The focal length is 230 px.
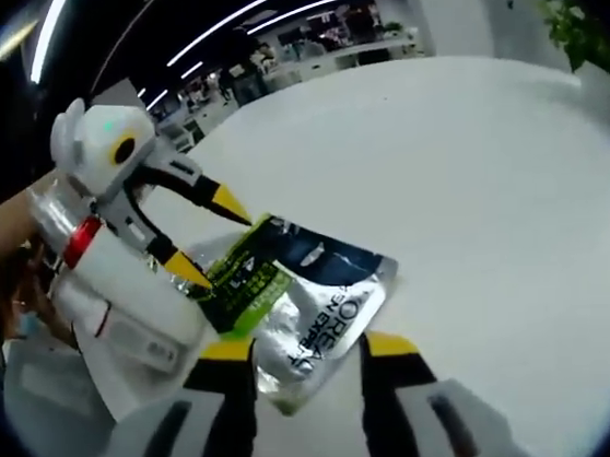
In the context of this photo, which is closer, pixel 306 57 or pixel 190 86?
pixel 306 57

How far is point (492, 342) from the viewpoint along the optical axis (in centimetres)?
8.2

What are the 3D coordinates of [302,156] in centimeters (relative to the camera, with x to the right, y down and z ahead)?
(-0.4, -10.0, 31.0)

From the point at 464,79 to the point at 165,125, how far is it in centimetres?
345.9

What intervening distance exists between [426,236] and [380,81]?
20.47 inches

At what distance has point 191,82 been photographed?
3648 mm

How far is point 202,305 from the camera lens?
18.5cm

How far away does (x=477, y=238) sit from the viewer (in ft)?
0.42

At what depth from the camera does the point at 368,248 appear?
0.16m

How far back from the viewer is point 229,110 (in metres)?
2.34

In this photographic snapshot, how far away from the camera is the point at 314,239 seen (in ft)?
0.61

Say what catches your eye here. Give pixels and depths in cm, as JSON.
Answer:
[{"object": "large white bottle", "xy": [127, 290], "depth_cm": 11.4}]

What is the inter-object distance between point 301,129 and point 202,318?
35.1 centimetres

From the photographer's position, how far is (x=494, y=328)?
0.09 meters

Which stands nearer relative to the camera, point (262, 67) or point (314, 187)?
point (314, 187)

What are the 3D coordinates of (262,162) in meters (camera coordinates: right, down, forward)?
(-0.068, -0.106, 0.354)

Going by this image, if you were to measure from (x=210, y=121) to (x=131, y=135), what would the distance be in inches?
113.89
